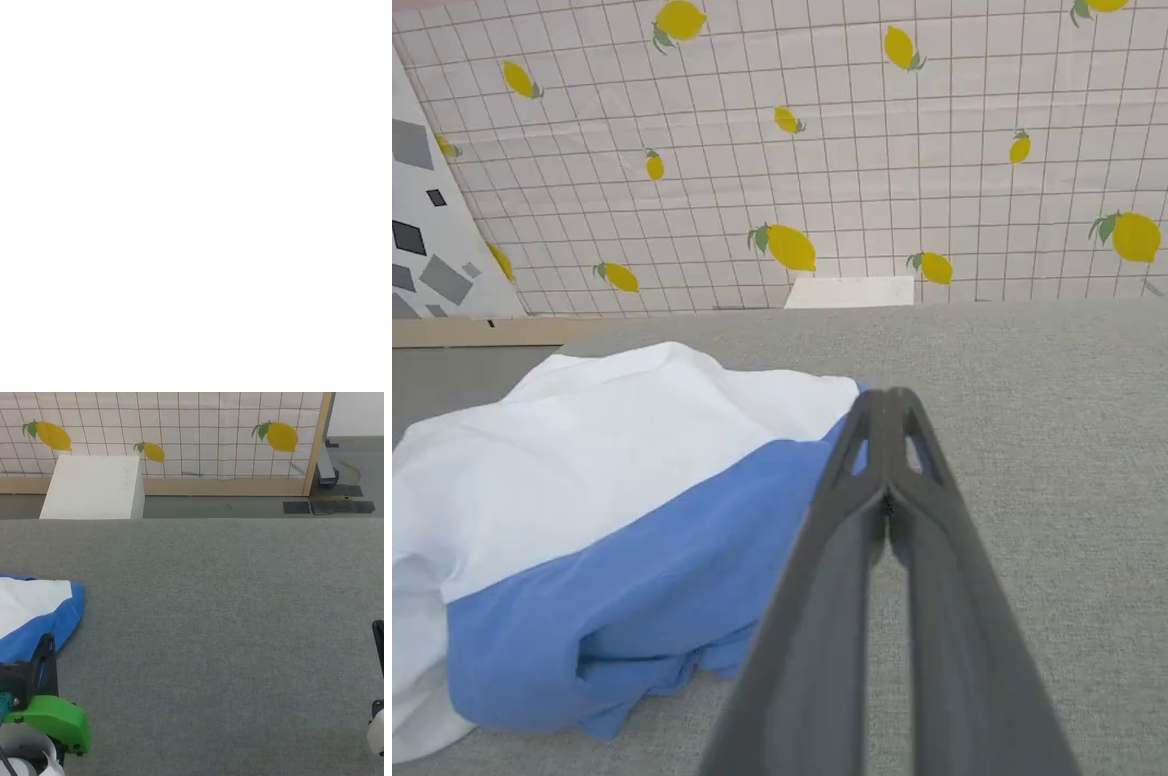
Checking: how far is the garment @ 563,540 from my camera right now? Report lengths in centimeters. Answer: Approx. 22.7cm
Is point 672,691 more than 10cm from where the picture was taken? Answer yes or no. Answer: Yes
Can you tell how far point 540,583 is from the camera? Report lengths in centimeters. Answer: Approx. 20.9cm
